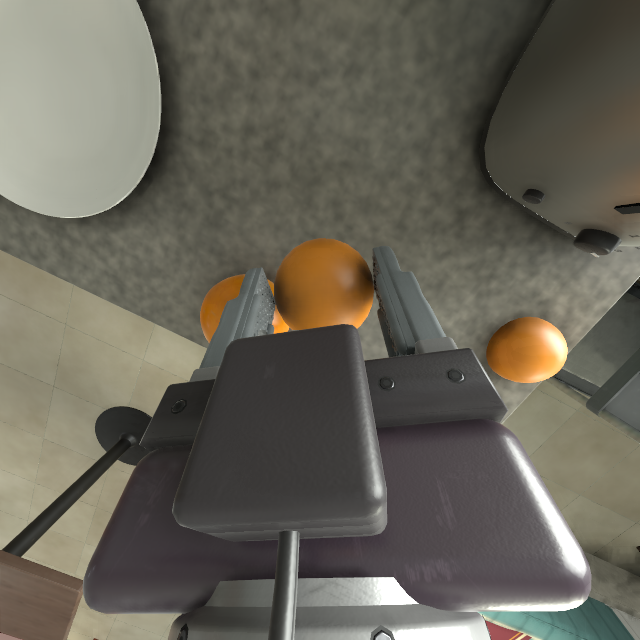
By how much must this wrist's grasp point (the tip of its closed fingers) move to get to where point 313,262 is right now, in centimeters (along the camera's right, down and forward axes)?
(-0.4, -0.5, -1.7)

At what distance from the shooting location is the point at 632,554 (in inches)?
61.42

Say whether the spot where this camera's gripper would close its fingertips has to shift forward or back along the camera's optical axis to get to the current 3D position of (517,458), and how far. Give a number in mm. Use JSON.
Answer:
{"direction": "back", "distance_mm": 106}

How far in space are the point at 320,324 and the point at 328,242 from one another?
0.049m

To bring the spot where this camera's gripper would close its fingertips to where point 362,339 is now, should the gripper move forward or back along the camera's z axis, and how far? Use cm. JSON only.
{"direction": "forward", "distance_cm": 10.5}

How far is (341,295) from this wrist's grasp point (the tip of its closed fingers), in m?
0.025

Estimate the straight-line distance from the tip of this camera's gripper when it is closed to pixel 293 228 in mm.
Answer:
98

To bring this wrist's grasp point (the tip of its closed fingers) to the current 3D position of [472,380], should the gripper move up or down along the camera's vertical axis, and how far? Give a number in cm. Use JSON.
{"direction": "down", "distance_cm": 4.2}

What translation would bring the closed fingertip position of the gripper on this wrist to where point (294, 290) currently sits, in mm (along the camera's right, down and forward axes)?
(-14, 10, -15)

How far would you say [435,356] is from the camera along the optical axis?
0.071 metres

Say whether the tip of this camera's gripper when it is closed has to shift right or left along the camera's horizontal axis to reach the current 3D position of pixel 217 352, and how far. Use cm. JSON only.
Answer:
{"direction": "left", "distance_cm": 4.2}

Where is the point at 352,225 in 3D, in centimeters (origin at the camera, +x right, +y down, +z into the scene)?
(2.9, -8.5, 22.8)

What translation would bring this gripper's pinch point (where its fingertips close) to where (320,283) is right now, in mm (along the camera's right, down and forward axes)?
(0, 7, -20)

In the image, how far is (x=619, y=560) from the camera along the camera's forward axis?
5.189ft

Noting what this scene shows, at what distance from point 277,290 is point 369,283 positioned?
0.182 ft

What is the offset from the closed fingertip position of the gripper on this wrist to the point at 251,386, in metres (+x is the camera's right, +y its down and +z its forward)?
(-0.013, 0.039, -0.107)

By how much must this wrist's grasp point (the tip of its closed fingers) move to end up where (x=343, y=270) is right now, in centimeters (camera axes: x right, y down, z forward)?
(1.3, -0.1, -1.7)

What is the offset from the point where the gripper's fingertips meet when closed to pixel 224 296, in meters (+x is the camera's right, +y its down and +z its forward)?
(-0.072, 0.009, 0.033)

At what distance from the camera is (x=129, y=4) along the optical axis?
0.176 metres

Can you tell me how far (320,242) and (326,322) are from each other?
0.047m
